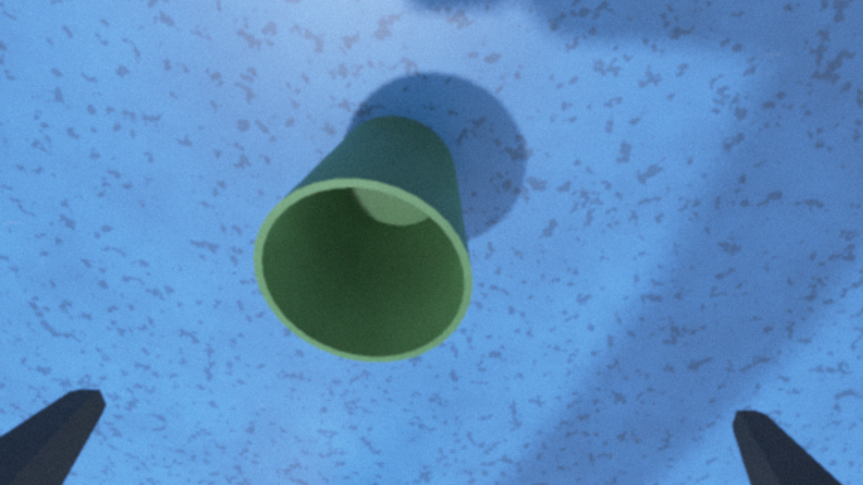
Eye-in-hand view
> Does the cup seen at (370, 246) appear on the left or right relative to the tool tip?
left
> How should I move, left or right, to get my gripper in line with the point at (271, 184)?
left
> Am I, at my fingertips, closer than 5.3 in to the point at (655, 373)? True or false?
false
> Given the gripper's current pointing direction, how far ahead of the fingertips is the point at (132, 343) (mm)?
209 mm
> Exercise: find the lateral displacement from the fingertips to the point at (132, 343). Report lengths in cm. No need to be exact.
left: 19 cm
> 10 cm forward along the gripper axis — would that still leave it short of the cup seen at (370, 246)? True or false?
true
